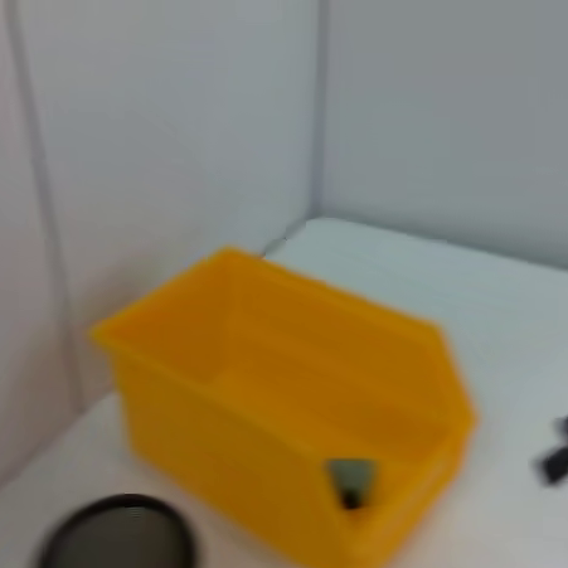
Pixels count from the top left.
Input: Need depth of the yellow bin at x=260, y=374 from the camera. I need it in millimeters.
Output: 623 millimeters
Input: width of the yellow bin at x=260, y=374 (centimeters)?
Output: 23.2 centimeters
